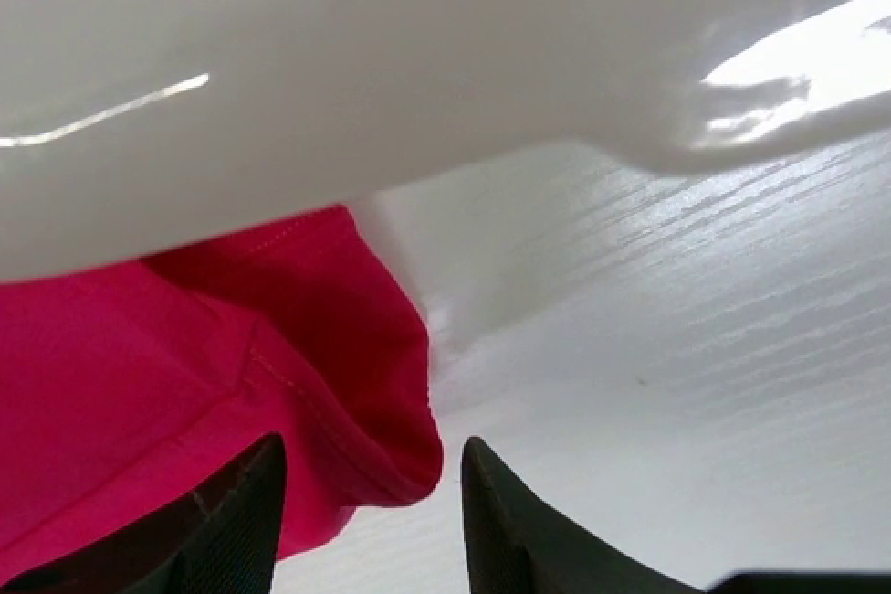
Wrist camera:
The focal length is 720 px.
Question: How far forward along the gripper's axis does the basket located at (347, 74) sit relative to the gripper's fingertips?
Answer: The basket located at (347, 74) is 4.6 cm ahead.

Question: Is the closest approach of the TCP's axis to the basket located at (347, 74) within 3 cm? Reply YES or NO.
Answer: NO

